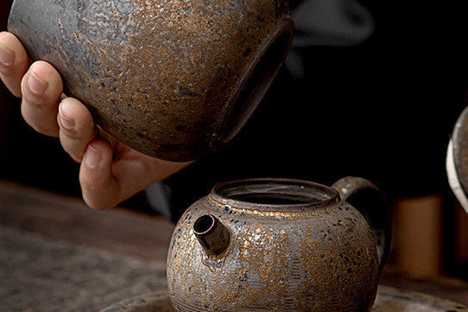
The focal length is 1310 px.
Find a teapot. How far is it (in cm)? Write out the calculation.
Pixel: (279, 267)
Edges: (172, 302), (389, 231)
Size in pixels = √((389 − 172)² + (302 − 231)²) = 228 px
Real size ≈ 10.9 cm
Distance from the camera = focal length × real size ÷ size in pixels = 1310 × 10.9 ÷ 228 = 62.6 cm
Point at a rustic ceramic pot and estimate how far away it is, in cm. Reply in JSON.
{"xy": [155, 25], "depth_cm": 61.8}
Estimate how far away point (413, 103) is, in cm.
96.5
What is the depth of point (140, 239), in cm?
95.6
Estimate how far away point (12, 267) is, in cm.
87.8
